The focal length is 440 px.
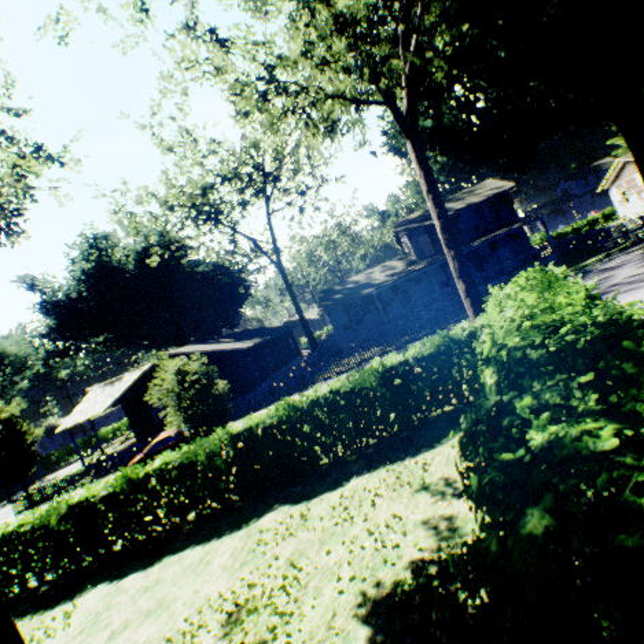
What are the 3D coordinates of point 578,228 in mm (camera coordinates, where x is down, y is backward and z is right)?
(-12696, -55819, 34855)

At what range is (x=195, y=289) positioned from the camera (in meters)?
52.9

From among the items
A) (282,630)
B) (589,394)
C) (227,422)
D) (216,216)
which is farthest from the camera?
(216,216)

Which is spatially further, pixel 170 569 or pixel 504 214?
pixel 504 214

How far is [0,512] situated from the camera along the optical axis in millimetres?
43104

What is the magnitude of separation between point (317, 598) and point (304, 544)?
2046mm

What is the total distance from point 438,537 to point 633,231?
93.4ft

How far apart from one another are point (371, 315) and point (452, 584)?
3570cm

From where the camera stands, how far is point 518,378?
15.4ft

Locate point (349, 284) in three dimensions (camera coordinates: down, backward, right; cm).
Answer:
(-394, -4487, 294)

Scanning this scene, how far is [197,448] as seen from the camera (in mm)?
13961

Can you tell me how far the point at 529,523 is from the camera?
2085 millimetres

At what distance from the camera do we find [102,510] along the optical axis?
14.4 metres

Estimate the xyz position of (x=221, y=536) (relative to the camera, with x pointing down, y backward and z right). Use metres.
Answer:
(5.56, -12.35, -2.56)

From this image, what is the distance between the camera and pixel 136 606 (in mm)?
10721

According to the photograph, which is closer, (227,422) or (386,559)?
(386,559)

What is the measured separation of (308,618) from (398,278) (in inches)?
1221

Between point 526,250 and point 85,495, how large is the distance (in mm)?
37694

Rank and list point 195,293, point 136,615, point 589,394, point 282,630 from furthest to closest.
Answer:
1. point 195,293
2. point 136,615
3. point 282,630
4. point 589,394

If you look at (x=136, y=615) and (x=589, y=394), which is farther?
(x=136, y=615)

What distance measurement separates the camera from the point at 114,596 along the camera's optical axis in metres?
11.9

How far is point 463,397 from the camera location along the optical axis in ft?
41.7

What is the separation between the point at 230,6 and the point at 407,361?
571 inches
